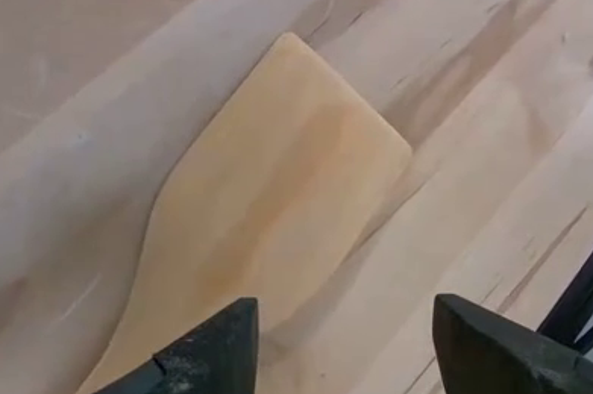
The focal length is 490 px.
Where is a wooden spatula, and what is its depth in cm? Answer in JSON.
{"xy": [285, 173], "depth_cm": 16.5}
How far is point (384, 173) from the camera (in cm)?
18.0
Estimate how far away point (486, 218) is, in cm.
20.1
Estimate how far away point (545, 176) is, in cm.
21.3
